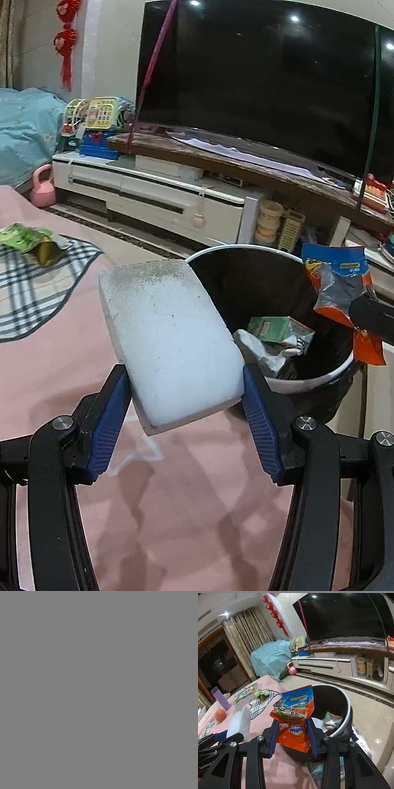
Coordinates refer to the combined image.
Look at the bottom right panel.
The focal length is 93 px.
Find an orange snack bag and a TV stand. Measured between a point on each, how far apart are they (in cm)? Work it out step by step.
Orange snack bag: pixel (295, 721), depth ≈ 11.8 cm
TV stand: pixel (328, 663), depth ≈ 100.4 cm
Difference in the image plane ≈ 59.8 cm
Depth difference = 100.4 - 11.8 = 88.6 cm
Total distance = √(difference in the image plane² + depth difference²) = √(59.8² + 88.6²) = 106.9 cm
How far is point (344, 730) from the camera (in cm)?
14.5
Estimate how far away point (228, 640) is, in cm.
172.2
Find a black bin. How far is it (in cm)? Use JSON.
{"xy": [348, 707], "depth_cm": 17.2}
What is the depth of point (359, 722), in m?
0.569
